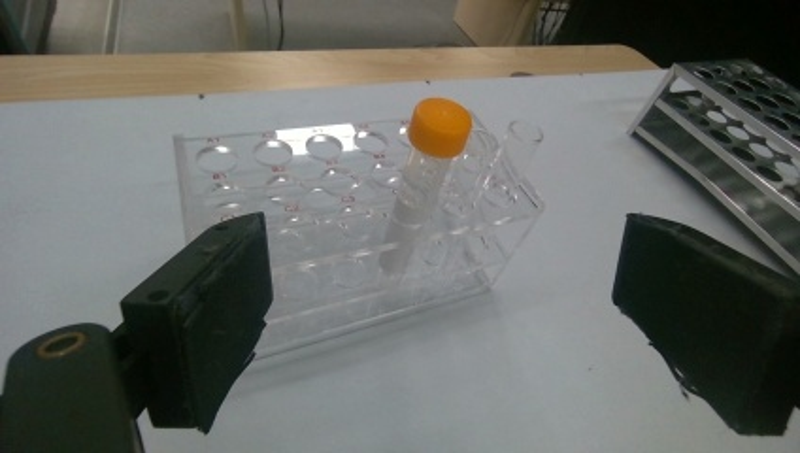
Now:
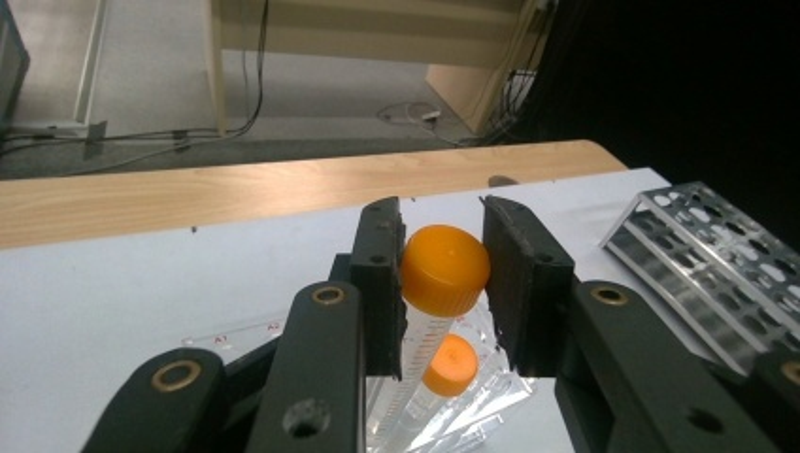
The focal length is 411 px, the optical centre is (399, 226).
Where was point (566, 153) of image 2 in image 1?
[598, 56]
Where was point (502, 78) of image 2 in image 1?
[535, 11]
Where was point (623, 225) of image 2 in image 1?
[655, 105]
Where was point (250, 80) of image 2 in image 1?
[271, 19]
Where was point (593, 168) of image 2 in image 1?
[625, 68]
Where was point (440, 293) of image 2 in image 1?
moved
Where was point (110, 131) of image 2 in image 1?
hidden
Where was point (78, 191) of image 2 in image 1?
[90, 66]
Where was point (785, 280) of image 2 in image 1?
out of view
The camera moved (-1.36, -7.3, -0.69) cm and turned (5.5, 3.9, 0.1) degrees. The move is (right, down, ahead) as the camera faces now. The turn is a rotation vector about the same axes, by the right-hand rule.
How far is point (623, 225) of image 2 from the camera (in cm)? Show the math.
Match in image 1: (655, 105)
Lens distortion: small
Without the rotation = (655, 105) rotated by (-5.5, -3.9, -0.1) degrees = (612, 150)
Parallax in y = 150 - 225 = -75 px
Pixels from centre = 150 - 226 = -76 px
Depth = (focal length · move down - pixels from centre · move ahead) / parallax = (411 · (-7.3) - (-76) · (-0.69)) / (-75) = (-3000.3 - 52.44) / (-75) = -3052.74 / (-75) = 40.7 cm
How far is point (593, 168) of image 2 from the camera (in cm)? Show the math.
Match in image 1: (625, 68)
Lens distortion: small
Without the rotation = (625, 68) rotated by (-5.5, -3.9, -0.1) degrees = (583, 116)
Parallax in y = 116 - 168 = -52 px
Pixels from centre = 116 - 226 = -110 px
Depth = (focal length · move down - pixels from centre · move ahead) / parallax = (411 · (-7.3) - (-110) · (-0.69)) / (-52) = (-3000.3 - 75.9) / (-52) = -3076.2 / (-52) = 59.2 cm
